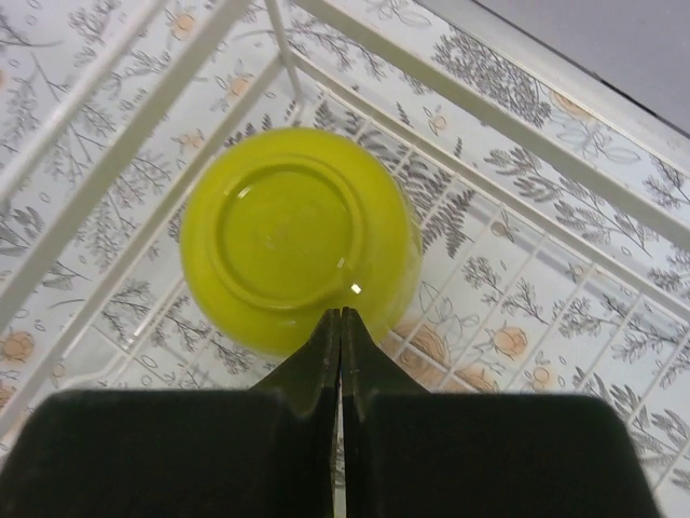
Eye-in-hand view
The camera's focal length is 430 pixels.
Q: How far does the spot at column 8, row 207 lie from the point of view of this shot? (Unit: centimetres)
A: 26.3 cm
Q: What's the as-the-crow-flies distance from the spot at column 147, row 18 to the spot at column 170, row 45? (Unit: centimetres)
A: 17.0 cm
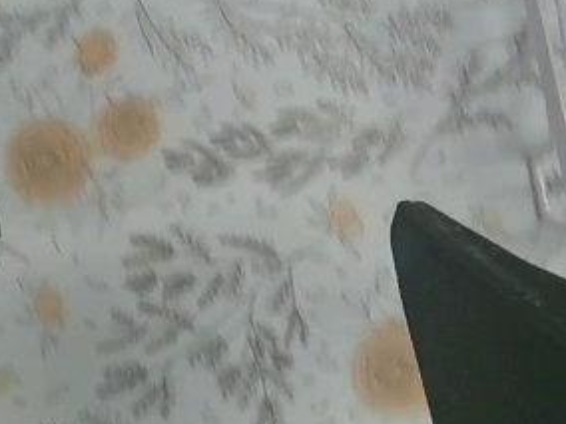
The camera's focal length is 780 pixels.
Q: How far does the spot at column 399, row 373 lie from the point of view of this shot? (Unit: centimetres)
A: 35.5 cm
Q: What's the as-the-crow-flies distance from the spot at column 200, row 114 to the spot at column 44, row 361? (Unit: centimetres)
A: 13.2 cm
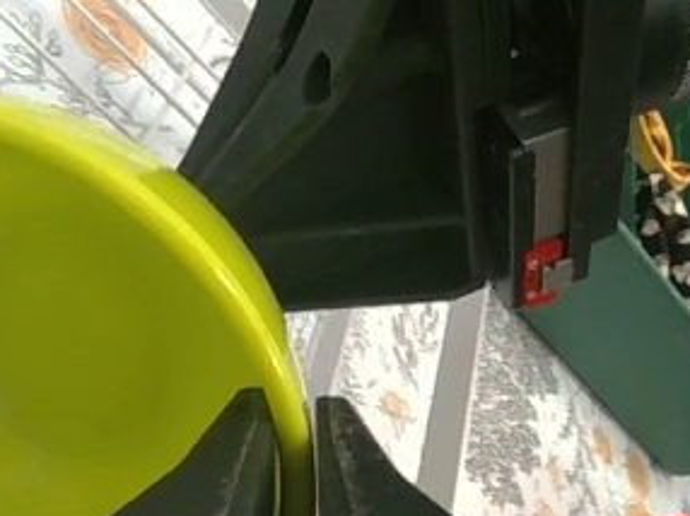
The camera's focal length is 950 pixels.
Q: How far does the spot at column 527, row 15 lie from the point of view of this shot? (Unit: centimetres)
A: 16.4 cm
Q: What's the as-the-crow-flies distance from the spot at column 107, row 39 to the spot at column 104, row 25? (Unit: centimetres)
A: 0.7 cm
